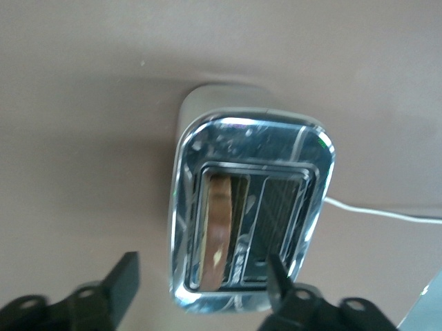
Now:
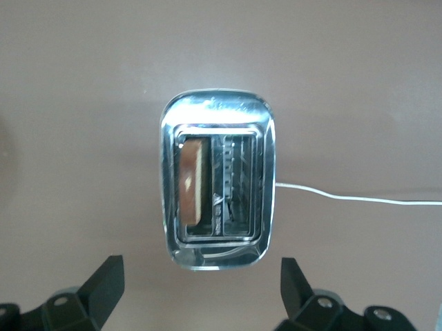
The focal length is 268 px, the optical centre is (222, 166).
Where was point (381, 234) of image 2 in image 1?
[385, 245]
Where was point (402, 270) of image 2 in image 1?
[393, 277]
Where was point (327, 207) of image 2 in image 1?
[339, 218]
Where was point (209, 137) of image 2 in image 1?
[244, 178]
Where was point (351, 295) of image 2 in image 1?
[339, 296]
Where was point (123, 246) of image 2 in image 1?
[108, 243]
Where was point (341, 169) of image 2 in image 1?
[365, 181]
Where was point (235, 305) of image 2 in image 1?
hidden
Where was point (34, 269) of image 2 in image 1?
out of view
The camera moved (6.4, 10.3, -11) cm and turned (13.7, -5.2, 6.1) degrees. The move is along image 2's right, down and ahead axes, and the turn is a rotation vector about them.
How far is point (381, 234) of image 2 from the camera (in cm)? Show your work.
In image 1: (385, 245)
Lens distortion: small
Corrected for the turn = (385, 245) rotated by (-13.7, 5.2, -6.1) degrees = (453, 307)
Parallax in y = 307 − 234 = 73 px
Pixels from centre = 307 − 166 = 141 px
Depth = (focal length × move down − pixels from centre × move ahead) ÷ parallax = (268 × 10.3 − 141 × (-11)) ÷ 73 = (2760.4 − (-1551)) ÷ 73 = 4311.4 ÷ 73 = 59.1 cm
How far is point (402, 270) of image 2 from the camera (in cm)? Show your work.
In image 1: (393, 277)
Lens distortion: small
Corrected for the turn = (393, 277) rotated by (-13.7, 5.2, -6.1) degrees = (475, 348)
Parallax in y = 348 − 270 = 78 px
Pixels from centre = 348 − 166 = 182 px
Depth = (focal length × move down − pixels from centre × move ahead) ÷ parallax = (268 × 10.3 − 182 × (-11)) ÷ 78 = (2760.4 − (-2002)) ÷ 78 = 4762.4 ÷ 78 = 61.1 cm
